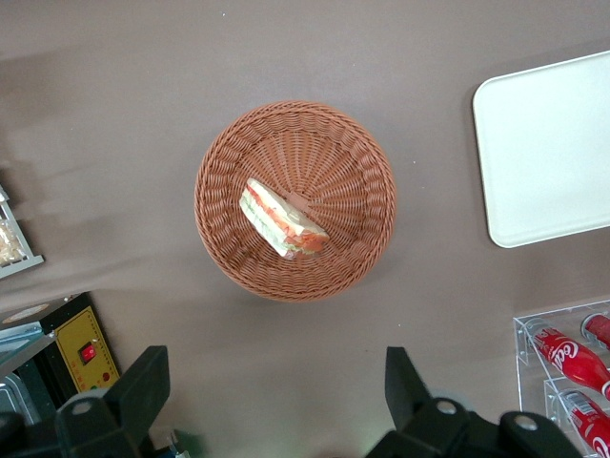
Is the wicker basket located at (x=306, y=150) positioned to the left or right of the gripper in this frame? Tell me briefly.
Confirmed: right.
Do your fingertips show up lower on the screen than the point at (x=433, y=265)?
Yes.
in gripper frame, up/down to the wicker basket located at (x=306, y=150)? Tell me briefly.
Move 11.1 cm up.
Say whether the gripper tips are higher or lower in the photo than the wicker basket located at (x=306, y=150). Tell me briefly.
The gripper tips are lower in the photo.
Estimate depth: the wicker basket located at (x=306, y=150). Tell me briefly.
Maybe 56.0 cm.
